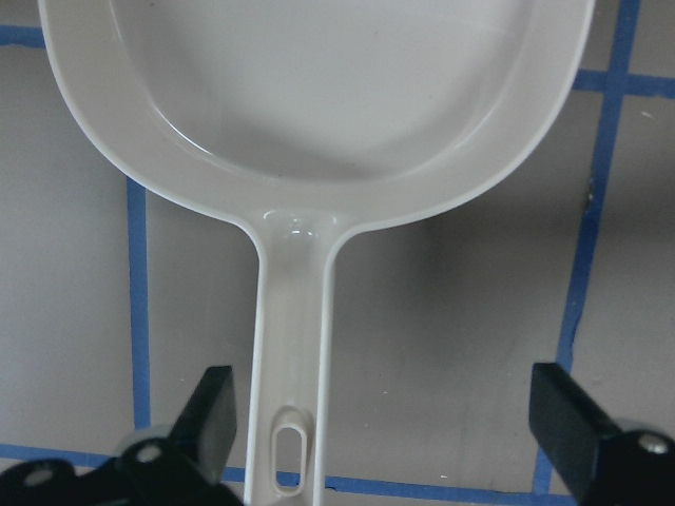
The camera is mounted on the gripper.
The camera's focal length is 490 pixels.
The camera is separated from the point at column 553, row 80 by 20cm.
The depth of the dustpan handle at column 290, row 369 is 20cm.
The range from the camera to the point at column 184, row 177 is 23cm.
